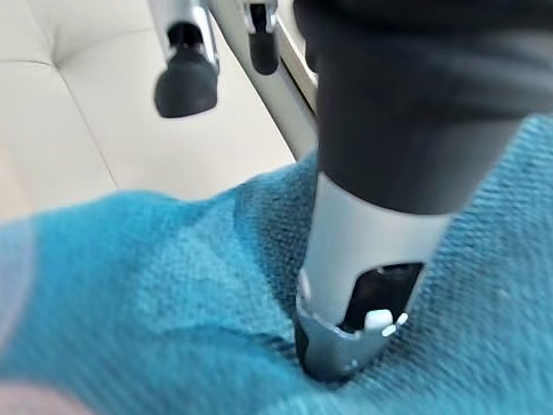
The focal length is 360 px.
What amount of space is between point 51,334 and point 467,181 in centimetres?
10.1

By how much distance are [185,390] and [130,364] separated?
0.051ft

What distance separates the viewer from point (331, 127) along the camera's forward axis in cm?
6.1

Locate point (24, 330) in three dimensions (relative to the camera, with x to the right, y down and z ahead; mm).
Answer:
(-62, 31, 92)

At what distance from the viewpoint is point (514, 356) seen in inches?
2.80

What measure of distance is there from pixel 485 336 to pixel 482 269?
0.015m

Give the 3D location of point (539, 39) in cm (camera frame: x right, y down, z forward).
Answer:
(3.6, -2.3, 4.7)

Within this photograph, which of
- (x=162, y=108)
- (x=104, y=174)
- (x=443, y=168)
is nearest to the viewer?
(x=443, y=168)

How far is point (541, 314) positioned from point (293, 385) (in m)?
0.055

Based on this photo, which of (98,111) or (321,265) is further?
(98,111)

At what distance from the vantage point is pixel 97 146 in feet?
1.425

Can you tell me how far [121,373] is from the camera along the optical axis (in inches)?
3.35

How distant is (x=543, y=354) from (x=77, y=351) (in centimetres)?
10.4

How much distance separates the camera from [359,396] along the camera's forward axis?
0.077 m

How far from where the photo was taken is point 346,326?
0.258ft

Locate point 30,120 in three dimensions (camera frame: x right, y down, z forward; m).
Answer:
(-0.270, -0.096, 0.414)

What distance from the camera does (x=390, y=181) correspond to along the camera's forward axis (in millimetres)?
59

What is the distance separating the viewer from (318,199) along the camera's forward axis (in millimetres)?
72

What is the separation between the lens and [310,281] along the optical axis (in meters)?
0.079

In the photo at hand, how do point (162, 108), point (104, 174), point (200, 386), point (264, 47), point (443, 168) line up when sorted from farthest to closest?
point (104, 174)
point (264, 47)
point (162, 108)
point (200, 386)
point (443, 168)

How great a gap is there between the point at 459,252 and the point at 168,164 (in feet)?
1.358

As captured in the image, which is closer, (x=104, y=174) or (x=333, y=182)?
(x=333, y=182)
